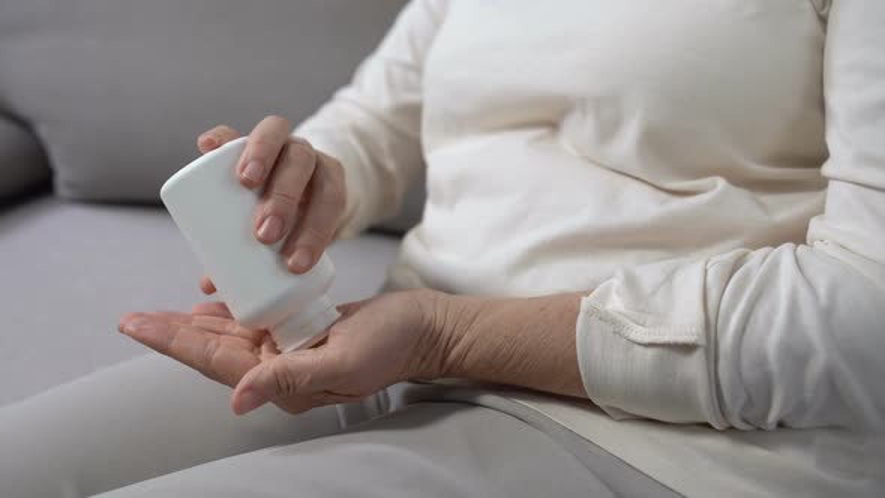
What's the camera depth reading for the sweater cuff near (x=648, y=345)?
About 690 millimeters.

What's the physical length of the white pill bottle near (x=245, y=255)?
close to 114 millimeters

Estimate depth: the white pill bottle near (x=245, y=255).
698 millimeters.

